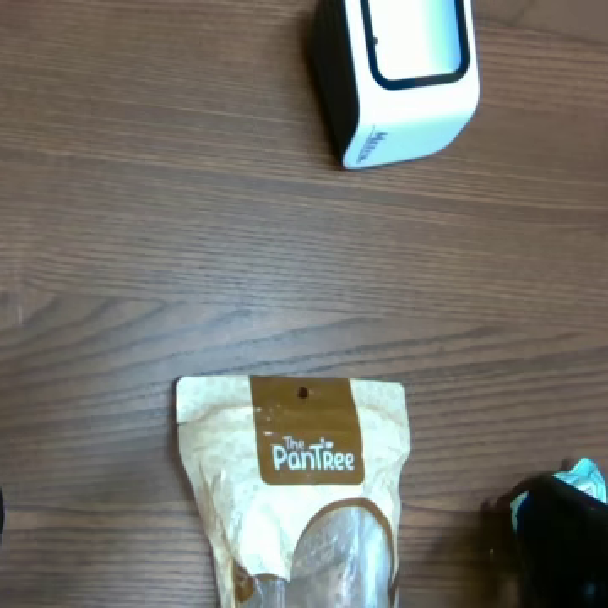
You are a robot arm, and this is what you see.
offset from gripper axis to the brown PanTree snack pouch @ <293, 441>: 2 cm to the right, 14 cm down
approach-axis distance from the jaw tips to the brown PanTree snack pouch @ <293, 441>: 18 cm
